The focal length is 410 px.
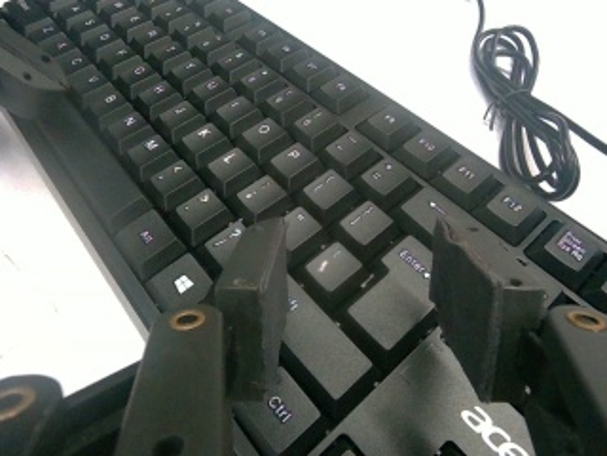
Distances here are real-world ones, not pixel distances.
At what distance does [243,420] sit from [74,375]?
0.063 meters

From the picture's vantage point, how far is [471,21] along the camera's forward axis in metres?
0.241

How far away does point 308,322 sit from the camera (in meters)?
0.119

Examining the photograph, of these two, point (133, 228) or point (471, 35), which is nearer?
point (133, 228)

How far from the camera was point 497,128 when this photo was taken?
0.618ft

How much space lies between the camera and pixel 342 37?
0.236 meters

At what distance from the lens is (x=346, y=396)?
0.108 meters

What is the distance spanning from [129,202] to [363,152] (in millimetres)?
86

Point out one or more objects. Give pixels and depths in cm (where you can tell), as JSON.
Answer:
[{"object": "white counter", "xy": [378, 38], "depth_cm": 23.4}, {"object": "black keyboard", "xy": [209, 124], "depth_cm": 16.8}, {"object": "coiled black cable", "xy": [532, 114]}]

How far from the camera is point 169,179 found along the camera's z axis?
6.01 inches

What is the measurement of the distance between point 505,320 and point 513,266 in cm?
1.0

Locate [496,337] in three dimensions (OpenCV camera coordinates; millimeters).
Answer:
(33, 19, 69)

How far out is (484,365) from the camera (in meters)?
0.072

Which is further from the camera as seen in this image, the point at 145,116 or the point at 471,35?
the point at 471,35

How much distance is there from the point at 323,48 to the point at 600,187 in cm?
15.4

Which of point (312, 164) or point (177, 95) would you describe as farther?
point (177, 95)

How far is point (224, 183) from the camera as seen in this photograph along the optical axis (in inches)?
5.88

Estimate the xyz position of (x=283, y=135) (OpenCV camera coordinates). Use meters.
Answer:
(-0.008, -0.036, 0.161)
